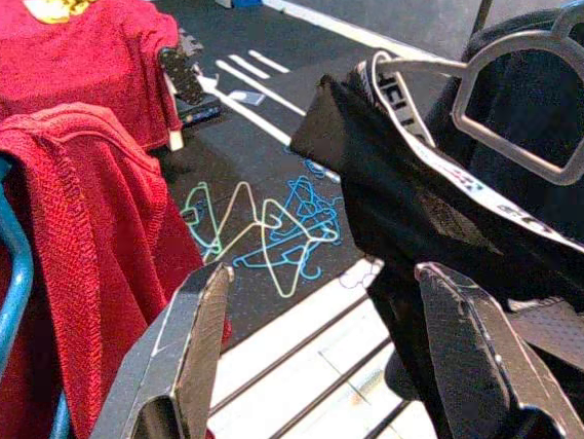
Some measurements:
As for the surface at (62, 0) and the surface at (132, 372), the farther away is the surface at (62, 0).
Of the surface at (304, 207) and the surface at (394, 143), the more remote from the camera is the surface at (304, 207).
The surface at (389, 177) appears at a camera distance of 266 mm.
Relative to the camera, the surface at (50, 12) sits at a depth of 1133 mm.
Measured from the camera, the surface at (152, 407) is 65 mm away.
